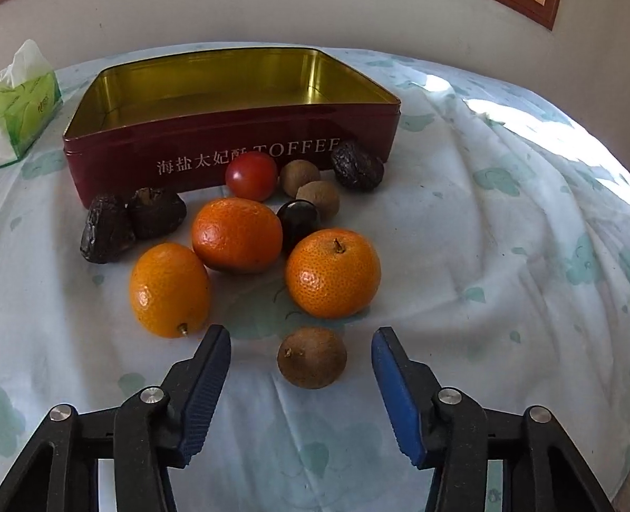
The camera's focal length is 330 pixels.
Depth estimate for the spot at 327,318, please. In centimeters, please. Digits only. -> 13.6
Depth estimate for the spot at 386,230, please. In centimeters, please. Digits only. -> 19.0
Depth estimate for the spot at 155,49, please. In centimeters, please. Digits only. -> 44.1
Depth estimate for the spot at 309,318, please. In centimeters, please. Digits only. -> 14.4
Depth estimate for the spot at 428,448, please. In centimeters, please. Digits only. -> 6.3
